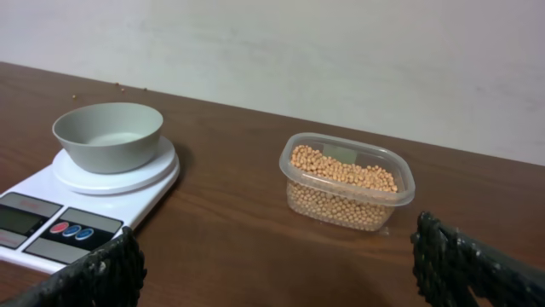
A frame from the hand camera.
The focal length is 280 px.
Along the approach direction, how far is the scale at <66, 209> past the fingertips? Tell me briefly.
6.6 in in the pointing direction.

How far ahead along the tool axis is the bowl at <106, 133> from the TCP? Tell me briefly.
11.1 in in the pointing direction.

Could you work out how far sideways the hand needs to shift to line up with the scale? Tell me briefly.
Close to 8.6 in left.

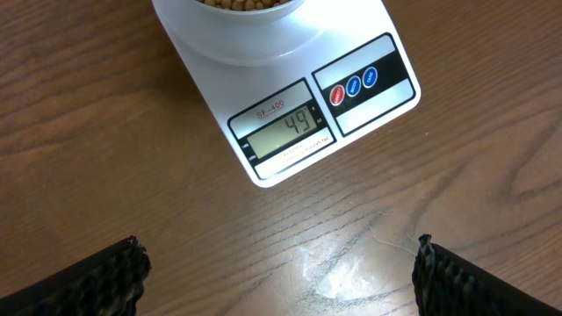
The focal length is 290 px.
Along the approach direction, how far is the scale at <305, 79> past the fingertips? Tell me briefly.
5.8 in in the pointing direction.

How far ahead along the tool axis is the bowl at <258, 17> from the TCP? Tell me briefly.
4.8 in in the pointing direction.

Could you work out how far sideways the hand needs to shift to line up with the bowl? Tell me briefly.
Close to 0.6 in left.

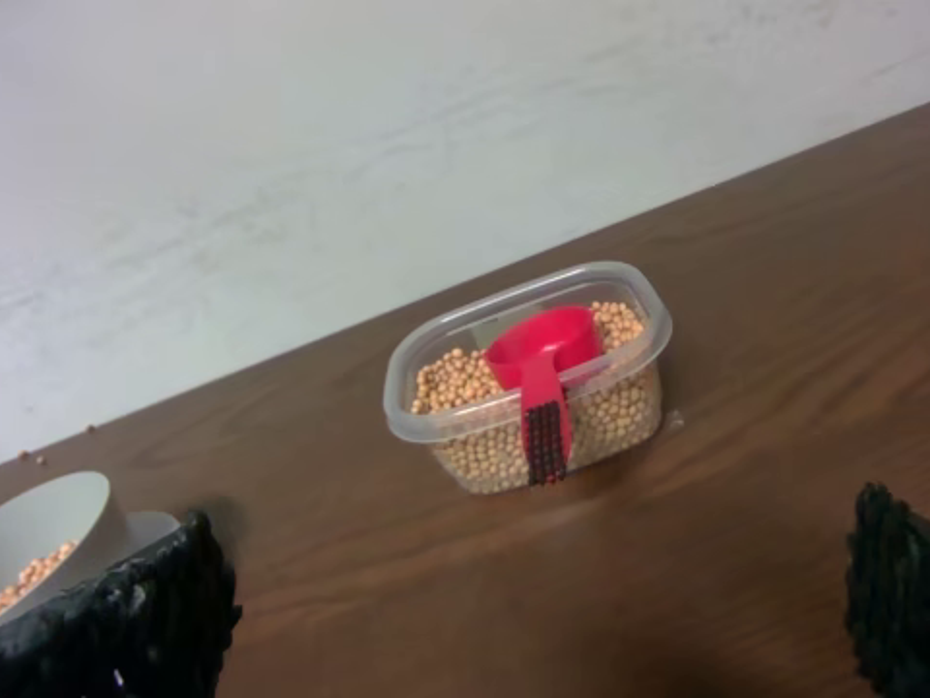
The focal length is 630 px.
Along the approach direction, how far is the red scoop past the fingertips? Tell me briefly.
9.6 in in the pointing direction.

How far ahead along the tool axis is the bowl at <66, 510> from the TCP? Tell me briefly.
8.7 in in the pointing direction.

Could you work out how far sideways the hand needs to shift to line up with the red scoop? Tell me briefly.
Close to 0.6 in right.

